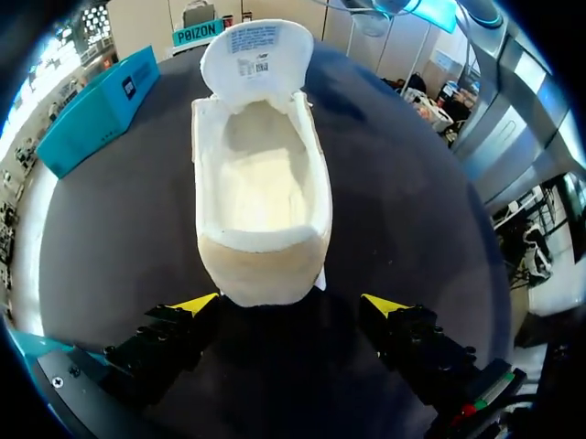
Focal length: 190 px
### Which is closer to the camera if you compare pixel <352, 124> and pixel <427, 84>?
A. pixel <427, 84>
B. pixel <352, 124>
B. pixel <352, 124>

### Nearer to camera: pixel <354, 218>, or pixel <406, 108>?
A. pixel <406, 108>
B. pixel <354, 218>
B. pixel <354, 218>

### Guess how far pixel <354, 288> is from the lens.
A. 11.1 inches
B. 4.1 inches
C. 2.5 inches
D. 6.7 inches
D. 6.7 inches

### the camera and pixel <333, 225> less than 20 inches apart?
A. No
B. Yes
B. Yes

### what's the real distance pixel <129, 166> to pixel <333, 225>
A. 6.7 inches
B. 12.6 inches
B. 12.6 inches

